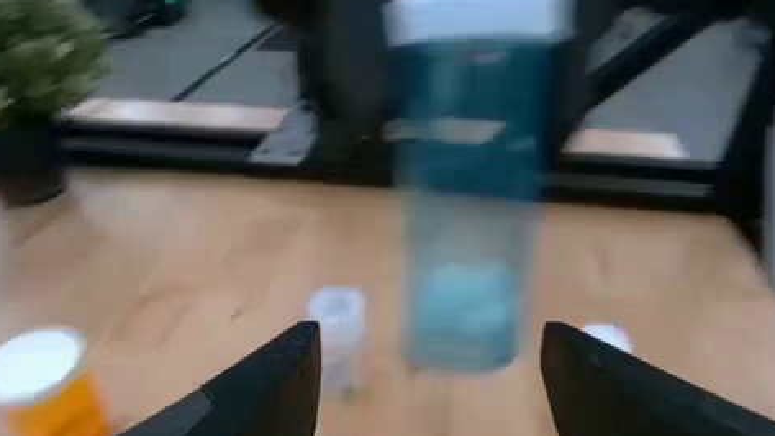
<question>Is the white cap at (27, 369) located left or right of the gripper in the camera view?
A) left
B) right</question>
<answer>A</answer>
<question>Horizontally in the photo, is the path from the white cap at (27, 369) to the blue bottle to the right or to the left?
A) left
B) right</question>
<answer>B</answer>
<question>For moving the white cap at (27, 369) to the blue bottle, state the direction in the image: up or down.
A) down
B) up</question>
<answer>B</answer>
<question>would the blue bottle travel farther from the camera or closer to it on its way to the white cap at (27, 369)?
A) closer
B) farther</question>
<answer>B</answer>
